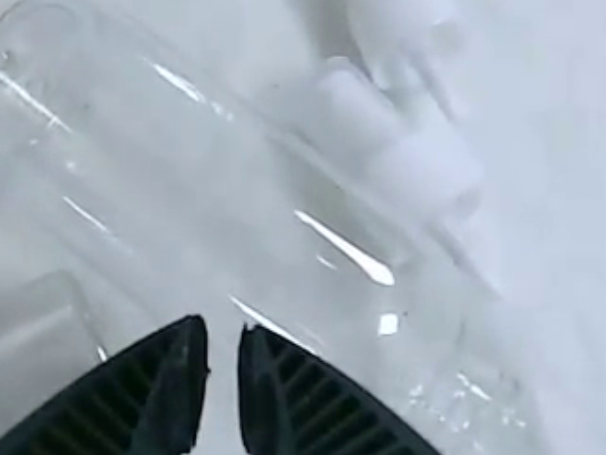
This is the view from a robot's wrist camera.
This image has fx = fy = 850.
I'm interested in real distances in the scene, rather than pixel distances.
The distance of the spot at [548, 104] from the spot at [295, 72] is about 6 centimetres.
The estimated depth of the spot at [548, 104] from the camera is 21 centimetres.
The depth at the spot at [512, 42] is 21 centimetres.
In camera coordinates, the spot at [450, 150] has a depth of 19 centimetres.
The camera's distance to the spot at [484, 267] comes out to 19 centimetres.
